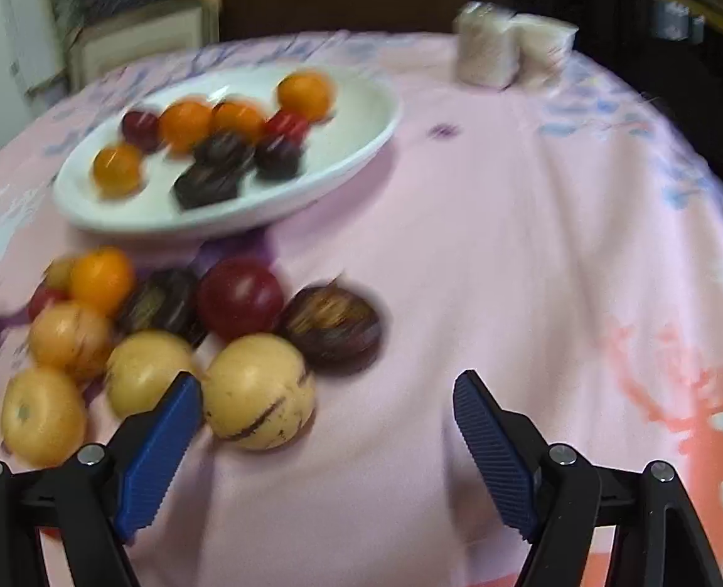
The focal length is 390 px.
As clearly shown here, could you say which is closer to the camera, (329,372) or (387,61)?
(329,372)

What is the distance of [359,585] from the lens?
0.10 meters

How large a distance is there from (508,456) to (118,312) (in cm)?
16.9

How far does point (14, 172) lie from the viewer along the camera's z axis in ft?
0.93

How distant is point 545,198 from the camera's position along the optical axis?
23.0 centimetres

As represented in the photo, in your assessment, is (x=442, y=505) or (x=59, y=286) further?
(x=59, y=286)

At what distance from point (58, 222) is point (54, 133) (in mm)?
241

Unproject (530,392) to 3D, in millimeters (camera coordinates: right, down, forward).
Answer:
(68, 40, 142)

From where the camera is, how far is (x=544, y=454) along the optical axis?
0.07 m

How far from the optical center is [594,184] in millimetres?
238

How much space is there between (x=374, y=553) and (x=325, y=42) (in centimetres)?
57.8

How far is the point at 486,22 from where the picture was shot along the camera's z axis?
0.30m

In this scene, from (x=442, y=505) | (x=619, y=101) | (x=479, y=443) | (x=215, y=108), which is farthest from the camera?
(x=619, y=101)

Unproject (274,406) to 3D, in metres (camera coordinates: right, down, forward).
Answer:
(-0.027, 0.036, 0.116)

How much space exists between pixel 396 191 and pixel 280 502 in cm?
18.4

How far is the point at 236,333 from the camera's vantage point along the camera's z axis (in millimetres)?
141

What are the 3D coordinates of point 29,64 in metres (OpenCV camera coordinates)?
(-1.175, -0.816, 0.807)

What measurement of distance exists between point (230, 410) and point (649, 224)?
0.25 metres

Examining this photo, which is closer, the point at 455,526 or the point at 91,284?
the point at 455,526

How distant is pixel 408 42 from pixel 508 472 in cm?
55.6

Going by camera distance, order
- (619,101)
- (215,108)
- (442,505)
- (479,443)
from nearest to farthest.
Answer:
(479,443) → (442,505) → (215,108) → (619,101)

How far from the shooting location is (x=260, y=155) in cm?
21.7

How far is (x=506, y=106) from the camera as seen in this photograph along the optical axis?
333 mm
